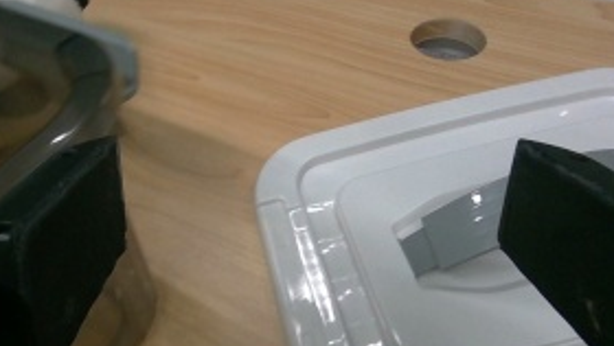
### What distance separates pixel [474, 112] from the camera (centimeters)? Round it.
That's 27 cm.

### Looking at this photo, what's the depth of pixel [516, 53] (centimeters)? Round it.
32 cm.

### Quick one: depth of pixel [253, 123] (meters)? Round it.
Its depth is about 0.29 m.

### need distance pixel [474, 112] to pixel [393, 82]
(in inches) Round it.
Roughly 2 in.

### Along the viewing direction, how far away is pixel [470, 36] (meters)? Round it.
Close to 0.35 m.

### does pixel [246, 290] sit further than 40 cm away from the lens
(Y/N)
N.

